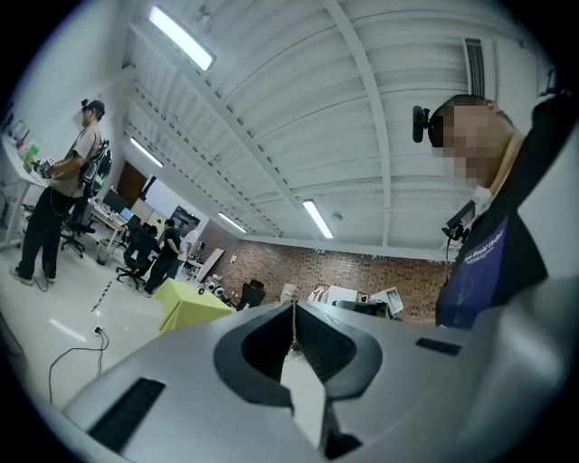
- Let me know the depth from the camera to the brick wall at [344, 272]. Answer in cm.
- approximately 290.9 cm
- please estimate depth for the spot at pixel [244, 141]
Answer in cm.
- approximately 169.7 cm
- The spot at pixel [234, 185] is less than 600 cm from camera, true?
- yes
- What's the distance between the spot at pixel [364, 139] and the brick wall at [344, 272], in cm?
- approximately 257.4 cm
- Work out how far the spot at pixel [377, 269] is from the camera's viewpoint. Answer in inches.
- approximately 100.6 in
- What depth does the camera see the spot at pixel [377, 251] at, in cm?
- approximately 272.9 cm
